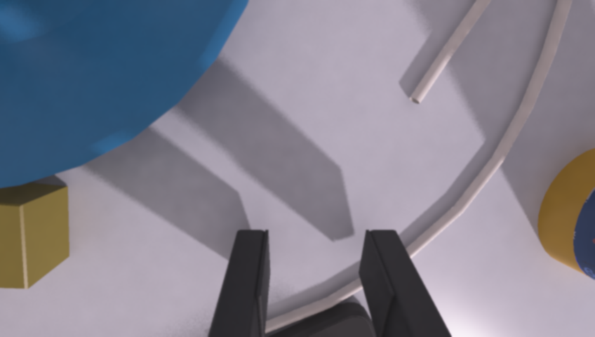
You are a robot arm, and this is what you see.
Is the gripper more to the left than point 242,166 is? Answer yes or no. no
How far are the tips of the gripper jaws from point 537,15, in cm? 12.9 centimetres
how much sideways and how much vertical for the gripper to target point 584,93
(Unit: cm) 12.0 centimetres right; 5.4 centimetres up
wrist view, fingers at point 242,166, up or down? up
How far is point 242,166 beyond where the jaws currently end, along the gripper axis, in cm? 1.2 centimetres
